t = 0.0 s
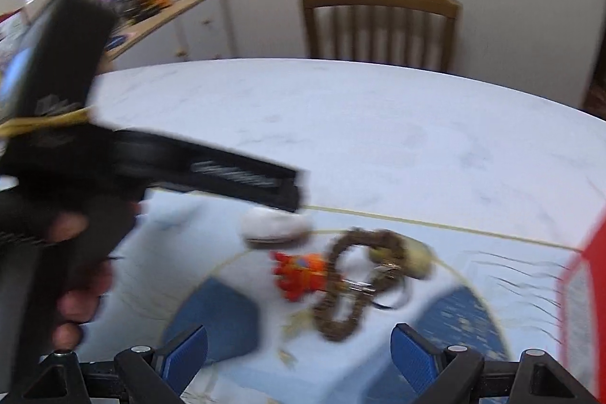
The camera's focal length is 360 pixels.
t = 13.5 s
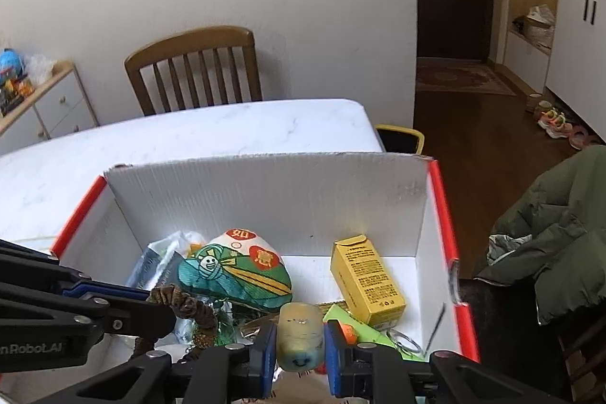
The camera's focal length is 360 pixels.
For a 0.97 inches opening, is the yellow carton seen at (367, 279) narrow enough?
no
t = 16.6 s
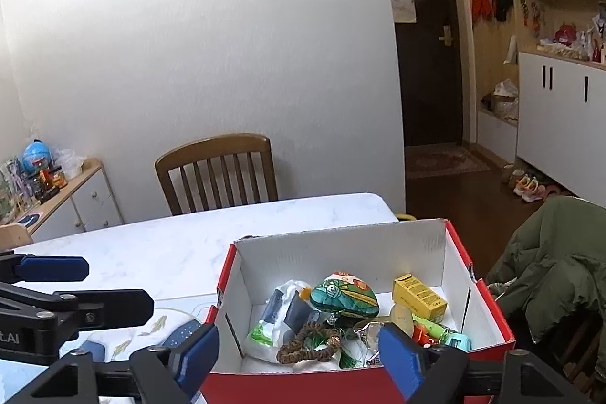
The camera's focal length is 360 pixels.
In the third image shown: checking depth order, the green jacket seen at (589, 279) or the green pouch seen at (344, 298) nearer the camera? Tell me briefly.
The green pouch.
